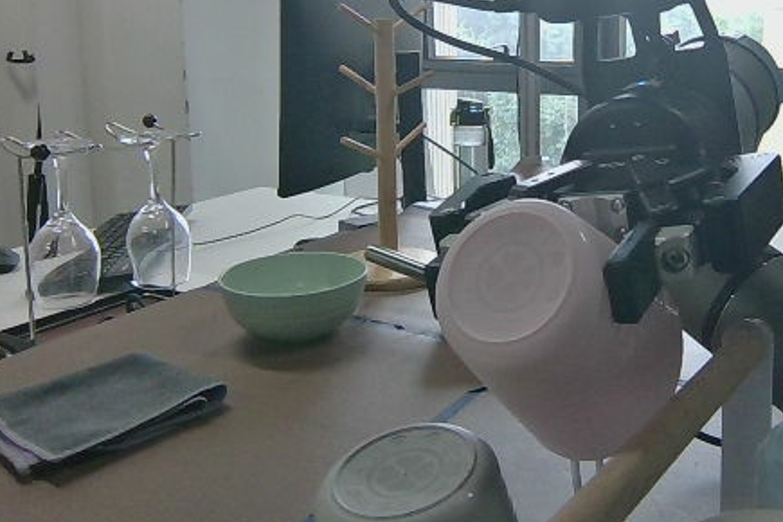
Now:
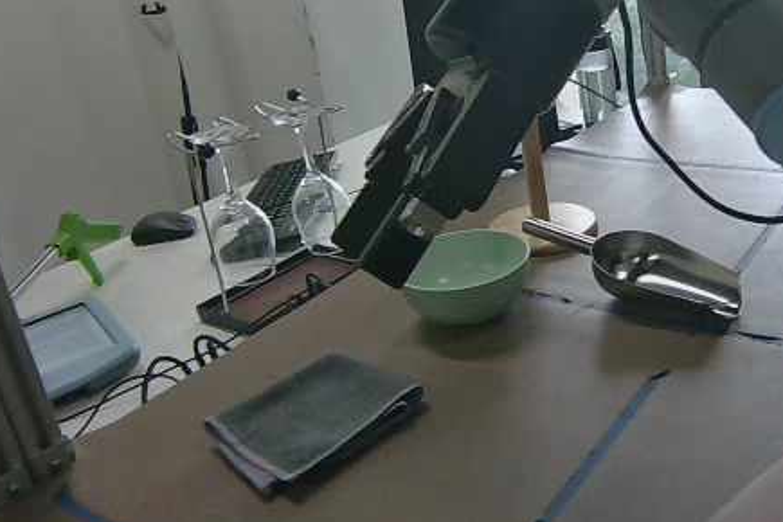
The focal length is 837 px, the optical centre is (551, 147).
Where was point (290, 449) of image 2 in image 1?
[63, 434]
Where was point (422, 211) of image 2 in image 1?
moved
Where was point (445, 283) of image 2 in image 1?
[273, 301]
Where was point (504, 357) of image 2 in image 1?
[322, 370]
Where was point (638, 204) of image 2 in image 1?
hidden
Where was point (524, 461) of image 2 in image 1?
[320, 456]
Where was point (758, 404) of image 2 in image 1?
hidden
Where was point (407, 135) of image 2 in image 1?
moved
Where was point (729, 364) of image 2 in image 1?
hidden
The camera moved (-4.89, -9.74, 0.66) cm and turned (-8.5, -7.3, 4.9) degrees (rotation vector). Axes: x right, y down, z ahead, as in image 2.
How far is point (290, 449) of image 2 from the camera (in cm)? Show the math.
Match in image 1: (63, 434)
Lens distortion: small
With the camera's turn undone = (63, 434) rotated by (8.5, 7.3, -4.9) degrees = (231, 320)
Parallax in y = 320 − 449 = -129 px
Pixels from centre = 320 − 147 = 173 px
Depth = (focal length × move down − pixels from centre × move ahead) ÷ parallax = (837 × (-9.74) − 173 × 0.66) ÷ (-129) = (-8152.38 − 114.18) ÷ (-129) = -8266.56 ÷ (-129) = 64.1 cm
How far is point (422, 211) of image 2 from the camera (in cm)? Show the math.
Match in image 1: it moved, so can't triangulate
Depth ≈ 42.6 cm
